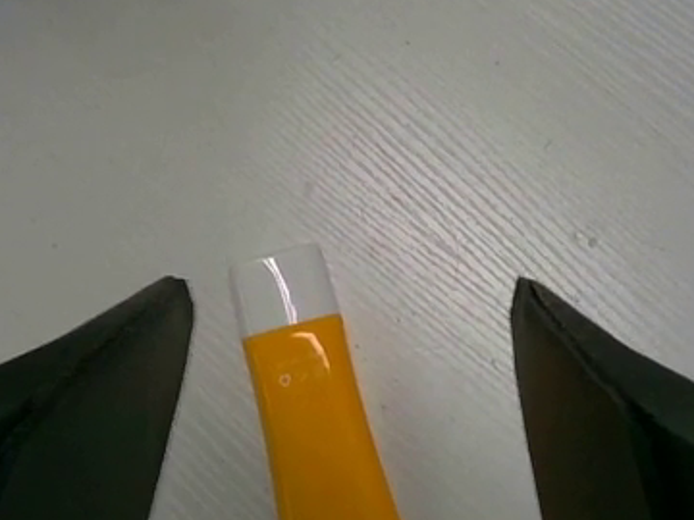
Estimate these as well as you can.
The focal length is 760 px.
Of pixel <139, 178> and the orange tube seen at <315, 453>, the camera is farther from pixel <139, 178>.
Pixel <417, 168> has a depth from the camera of 29 centimetres.
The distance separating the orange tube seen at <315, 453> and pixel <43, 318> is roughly 12 centimetres.
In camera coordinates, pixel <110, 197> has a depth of 30 centimetres.
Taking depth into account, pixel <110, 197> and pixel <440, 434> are 15 centimetres apart.
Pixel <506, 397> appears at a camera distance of 27 centimetres.
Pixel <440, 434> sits 27 centimetres from the camera.
